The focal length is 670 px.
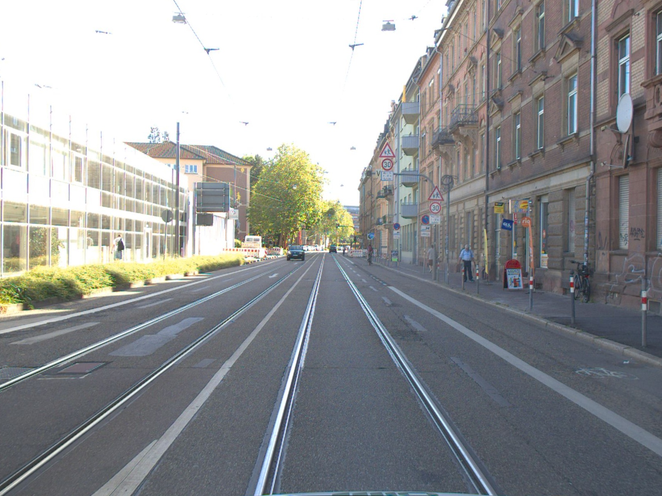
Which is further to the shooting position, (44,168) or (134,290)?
(44,168)

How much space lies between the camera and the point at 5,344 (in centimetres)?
1023

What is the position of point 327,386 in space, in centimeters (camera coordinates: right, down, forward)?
(-4, 147, 744)

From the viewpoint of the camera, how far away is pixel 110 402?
6.46 metres

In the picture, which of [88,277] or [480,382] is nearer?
[480,382]

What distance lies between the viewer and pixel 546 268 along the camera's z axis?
23843 mm

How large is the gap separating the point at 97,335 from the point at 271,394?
5208mm

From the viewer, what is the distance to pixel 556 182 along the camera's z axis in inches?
890

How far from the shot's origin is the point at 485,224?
32.7m

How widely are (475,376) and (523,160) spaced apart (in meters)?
19.8

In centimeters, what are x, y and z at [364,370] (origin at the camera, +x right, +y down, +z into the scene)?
(43, 147, 835)

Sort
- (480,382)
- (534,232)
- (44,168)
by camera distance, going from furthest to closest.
(44,168) > (534,232) > (480,382)

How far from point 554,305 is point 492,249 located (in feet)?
45.7

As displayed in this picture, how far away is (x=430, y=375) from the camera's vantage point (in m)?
8.24

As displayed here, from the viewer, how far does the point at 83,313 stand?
14.8 metres

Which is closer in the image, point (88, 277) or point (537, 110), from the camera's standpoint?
point (88, 277)

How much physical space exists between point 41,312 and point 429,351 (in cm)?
960

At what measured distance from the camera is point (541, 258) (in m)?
24.8

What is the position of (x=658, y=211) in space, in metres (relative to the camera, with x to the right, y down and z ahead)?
(7.96, -0.85, 16.03)

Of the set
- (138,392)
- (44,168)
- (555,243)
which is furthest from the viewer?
(44,168)

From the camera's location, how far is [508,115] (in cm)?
2864

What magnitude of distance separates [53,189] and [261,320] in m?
19.5

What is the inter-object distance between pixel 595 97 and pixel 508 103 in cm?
969
